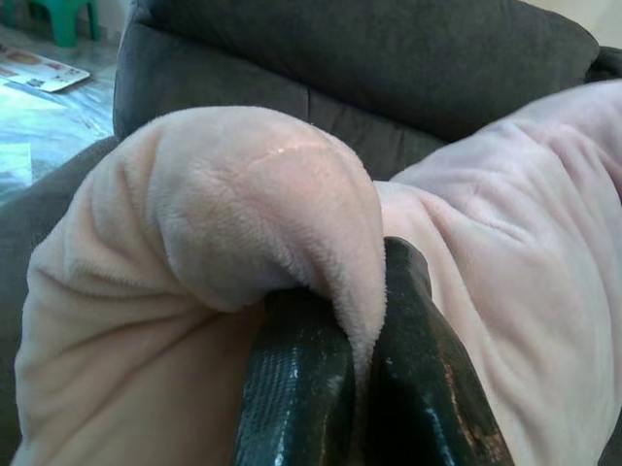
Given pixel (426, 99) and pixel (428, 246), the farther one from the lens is pixel (426, 99).
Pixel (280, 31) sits 52.4 cm from the camera.
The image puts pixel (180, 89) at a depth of 54.1 cm.
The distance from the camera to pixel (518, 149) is 19.0 cm.
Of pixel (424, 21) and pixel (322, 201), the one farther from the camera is pixel (424, 21).
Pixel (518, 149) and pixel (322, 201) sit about 16.7 cm from each other.
